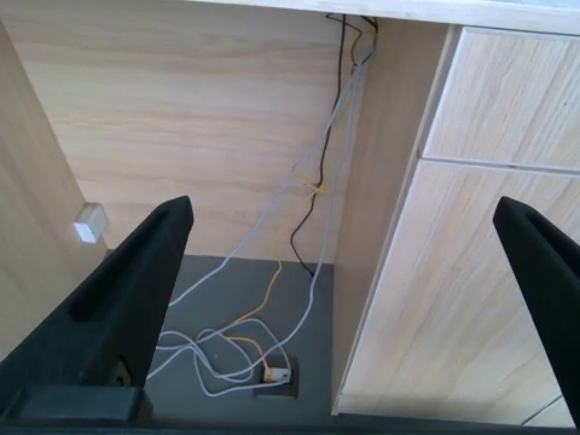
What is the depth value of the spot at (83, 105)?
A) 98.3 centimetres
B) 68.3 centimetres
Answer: A)
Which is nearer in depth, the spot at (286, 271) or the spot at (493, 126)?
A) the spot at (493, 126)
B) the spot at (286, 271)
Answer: A)
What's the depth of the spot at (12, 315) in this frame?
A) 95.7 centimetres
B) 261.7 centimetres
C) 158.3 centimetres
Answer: A)
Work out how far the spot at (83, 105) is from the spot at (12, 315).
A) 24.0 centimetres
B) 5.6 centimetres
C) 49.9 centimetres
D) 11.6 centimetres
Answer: C)
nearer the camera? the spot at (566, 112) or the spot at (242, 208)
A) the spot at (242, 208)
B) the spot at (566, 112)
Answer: B)
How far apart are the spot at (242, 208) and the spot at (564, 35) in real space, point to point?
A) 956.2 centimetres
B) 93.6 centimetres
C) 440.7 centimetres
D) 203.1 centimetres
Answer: B)
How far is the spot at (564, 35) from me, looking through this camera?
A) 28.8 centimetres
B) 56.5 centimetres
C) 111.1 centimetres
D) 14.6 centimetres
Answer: A)
